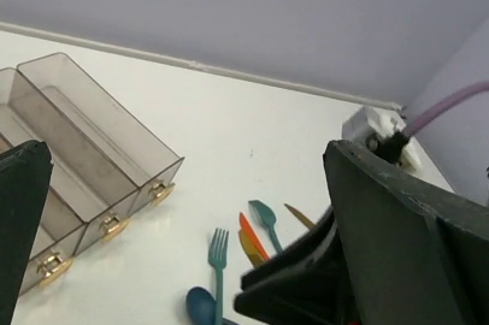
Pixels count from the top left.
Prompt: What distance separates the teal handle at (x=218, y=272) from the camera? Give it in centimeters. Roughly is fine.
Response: 54

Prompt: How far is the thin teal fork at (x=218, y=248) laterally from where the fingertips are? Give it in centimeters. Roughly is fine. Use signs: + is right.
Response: 2

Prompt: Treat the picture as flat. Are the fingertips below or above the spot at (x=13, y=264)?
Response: above

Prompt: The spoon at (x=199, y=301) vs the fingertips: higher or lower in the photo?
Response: lower

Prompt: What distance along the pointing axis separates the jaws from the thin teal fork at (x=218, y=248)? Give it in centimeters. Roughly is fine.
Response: 13

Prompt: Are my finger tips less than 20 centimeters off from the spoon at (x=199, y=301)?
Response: no

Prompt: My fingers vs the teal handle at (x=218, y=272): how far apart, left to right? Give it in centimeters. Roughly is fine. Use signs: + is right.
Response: 2

